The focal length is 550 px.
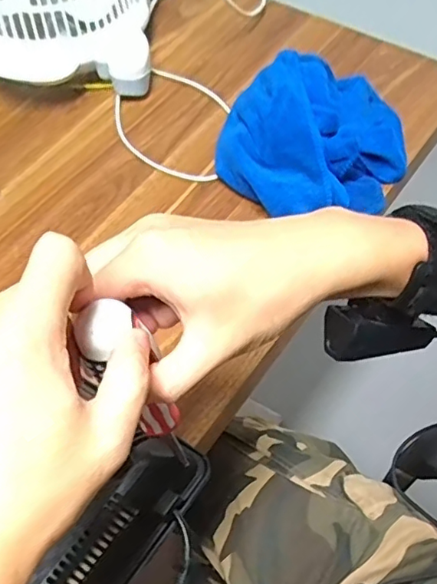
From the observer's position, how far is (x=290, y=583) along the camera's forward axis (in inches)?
20.34

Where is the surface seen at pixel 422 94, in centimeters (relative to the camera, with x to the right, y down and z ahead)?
(24.5, -23.0, 68.9)

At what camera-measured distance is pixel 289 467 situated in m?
0.600

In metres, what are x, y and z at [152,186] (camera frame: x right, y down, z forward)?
(-0.066, -0.105, 0.616)

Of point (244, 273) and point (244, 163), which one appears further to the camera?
point (244, 163)

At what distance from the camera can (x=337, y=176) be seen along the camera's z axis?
0.558 m

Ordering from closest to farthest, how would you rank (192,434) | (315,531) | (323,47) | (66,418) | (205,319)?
(66,418), (205,319), (192,434), (315,531), (323,47)

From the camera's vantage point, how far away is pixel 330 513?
1.791ft

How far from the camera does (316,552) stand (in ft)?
1.719

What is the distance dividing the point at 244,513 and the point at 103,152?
0.425 meters

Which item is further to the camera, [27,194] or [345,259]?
[27,194]

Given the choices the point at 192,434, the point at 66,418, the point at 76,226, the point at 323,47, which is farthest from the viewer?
the point at 323,47

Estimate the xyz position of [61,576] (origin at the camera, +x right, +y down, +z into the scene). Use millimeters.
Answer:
(-103, 186, 346)

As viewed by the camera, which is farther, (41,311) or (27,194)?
(27,194)

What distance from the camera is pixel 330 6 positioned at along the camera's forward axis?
80.2 cm

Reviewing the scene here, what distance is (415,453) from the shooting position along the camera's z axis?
502 millimetres

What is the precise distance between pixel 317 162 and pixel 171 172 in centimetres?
16.4

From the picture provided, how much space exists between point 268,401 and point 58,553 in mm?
858

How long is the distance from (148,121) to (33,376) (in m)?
0.530

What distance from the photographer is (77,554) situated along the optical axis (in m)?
0.353

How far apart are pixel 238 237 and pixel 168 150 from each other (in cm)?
39.8

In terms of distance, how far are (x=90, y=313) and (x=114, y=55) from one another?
50.7cm

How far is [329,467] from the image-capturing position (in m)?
0.593
